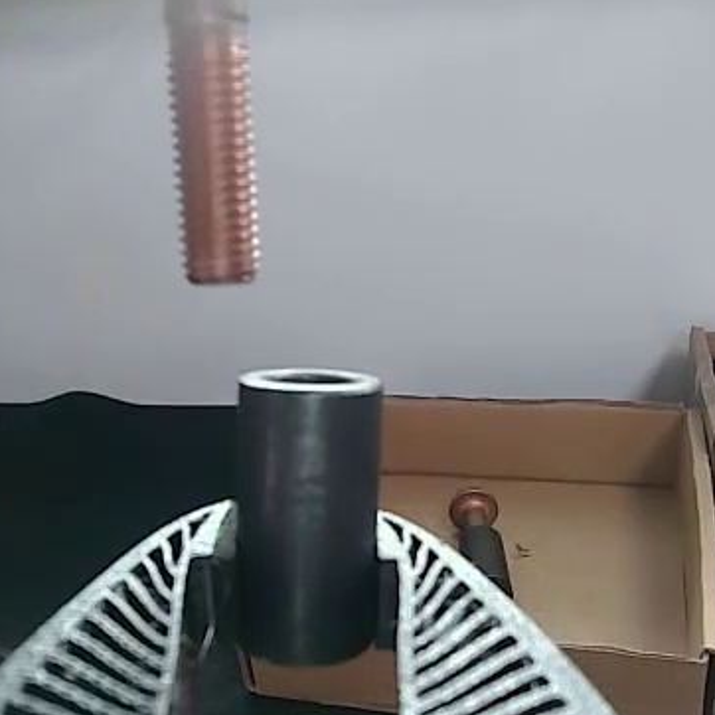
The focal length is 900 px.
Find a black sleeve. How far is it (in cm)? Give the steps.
Position in the image: (307, 461)
Opposite edges: (310, 370), (310, 664)
Size in pixels = 664 - 370 = 294 px
True size ~ 3.9 cm
Depth = focal length * true size / size in pixels = 900 * 3.9 / 294 = 11.9 cm
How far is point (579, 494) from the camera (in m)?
0.41
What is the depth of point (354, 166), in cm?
46.6
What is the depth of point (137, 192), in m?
0.51
